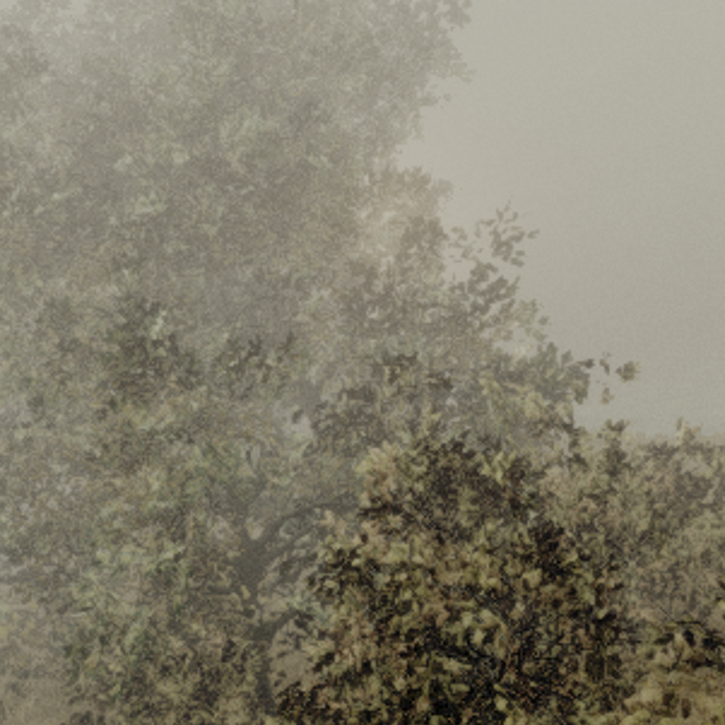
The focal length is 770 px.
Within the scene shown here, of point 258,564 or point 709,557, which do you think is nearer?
point 709,557

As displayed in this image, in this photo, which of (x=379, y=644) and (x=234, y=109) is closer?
(x=379, y=644)

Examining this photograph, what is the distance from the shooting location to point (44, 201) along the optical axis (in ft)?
33.3

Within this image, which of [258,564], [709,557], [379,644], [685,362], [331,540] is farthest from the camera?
[685,362]

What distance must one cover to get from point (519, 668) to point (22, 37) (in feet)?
36.3

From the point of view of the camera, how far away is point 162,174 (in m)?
12.3

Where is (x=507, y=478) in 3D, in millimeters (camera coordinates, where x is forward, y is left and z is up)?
(6707, -1107, -850)

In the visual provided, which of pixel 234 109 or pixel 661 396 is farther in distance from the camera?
pixel 661 396

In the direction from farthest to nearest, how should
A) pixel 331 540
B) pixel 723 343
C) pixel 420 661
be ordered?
1. pixel 723 343
2. pixel 331 540
3. pixel 420 661

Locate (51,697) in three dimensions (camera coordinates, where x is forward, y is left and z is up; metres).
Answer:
(17.08, 6.69, -6.87)

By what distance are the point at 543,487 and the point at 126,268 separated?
598 centimetres

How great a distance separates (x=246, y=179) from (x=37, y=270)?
3518 millimetres

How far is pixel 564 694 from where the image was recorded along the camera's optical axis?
7201mm

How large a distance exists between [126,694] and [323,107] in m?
9.68

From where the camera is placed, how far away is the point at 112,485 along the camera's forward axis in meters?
11.5

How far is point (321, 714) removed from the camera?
368 inches

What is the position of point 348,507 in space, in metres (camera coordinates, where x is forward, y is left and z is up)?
(13.49, 0.35, -2.24)

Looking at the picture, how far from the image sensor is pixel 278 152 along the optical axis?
439 inches

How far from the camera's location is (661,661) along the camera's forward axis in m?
6.77

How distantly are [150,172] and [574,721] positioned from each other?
9.23 m

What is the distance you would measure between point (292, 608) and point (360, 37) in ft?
32.9

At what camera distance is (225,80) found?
1029 cm

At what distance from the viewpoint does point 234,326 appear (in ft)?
44.2
